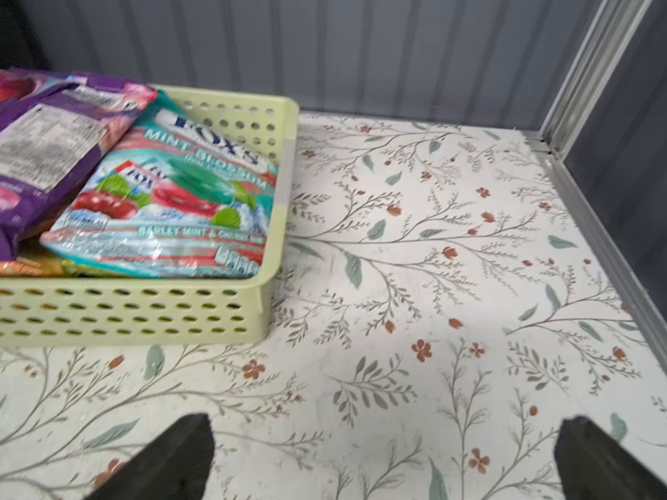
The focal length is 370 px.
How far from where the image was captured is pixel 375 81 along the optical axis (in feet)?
1.620

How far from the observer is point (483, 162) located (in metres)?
0.468

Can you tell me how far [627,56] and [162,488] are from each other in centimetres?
58.0

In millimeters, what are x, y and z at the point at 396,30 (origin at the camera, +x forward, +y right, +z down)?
(445, 81, -261)

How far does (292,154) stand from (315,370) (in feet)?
0.550

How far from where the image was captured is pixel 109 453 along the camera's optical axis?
10.24 inches

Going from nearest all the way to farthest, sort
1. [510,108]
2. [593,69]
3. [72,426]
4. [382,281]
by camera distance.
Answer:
[72,426]
[382,281]
[593,69]
[510,108]

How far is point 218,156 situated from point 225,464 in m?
0.214

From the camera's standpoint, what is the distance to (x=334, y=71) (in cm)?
48.7

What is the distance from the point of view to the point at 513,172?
18.02 inches

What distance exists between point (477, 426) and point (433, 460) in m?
0.043

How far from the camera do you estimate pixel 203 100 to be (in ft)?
1.217

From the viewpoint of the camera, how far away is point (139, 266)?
0.251 meters

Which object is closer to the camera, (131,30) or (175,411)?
(175,411)

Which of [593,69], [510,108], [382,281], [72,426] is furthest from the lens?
[510,108]

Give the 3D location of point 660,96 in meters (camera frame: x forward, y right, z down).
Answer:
(0.354, 0.370, -0.162)

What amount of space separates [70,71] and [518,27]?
1.876 feet

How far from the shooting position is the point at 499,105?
51.0 centimetres

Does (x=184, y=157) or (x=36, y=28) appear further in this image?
(x=36, y=28)

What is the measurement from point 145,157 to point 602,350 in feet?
1.358

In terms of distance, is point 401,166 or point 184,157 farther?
point 401,166

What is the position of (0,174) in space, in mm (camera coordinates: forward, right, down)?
(258, -201, -45)

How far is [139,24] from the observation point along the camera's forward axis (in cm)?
46.1
